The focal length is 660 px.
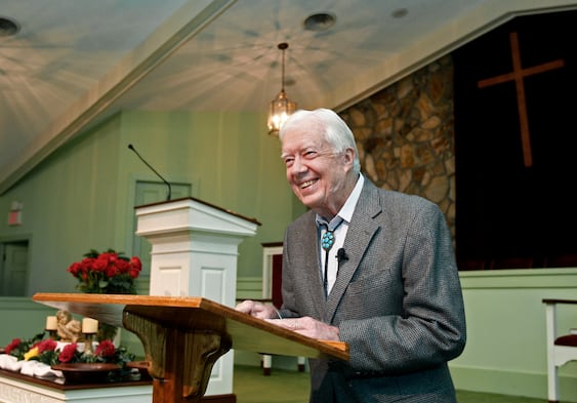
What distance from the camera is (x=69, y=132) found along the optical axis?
8.32 m

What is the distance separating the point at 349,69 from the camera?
301 inches

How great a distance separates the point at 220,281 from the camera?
367 centimetres

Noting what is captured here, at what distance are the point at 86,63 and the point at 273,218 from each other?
2993mm

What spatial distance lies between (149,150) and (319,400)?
24.1 feet

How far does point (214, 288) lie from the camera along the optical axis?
3.62 meters

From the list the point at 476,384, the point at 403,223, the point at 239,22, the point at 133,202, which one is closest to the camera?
the point at 403,223

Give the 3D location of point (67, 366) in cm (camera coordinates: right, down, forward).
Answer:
(-84, 62, 249)

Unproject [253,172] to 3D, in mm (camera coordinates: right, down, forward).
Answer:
(-452, -372, 8542)

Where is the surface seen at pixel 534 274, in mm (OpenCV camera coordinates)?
(1853, 548, 4984)

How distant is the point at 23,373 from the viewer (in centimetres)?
275

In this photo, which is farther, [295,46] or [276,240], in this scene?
[276,240]

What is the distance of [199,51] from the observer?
22.0 ft

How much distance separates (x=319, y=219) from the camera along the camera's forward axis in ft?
4.69

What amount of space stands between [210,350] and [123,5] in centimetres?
512

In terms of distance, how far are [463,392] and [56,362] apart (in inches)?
134

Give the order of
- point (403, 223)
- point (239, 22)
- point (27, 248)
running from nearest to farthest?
point (403, 223) → point (239, 22) → point (27, 248)

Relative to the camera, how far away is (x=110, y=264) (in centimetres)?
323

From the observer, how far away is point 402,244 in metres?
1.26

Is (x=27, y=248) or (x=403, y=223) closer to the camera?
(x=403, y=223)

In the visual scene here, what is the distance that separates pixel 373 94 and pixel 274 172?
163 cm

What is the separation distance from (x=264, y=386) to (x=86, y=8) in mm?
3528
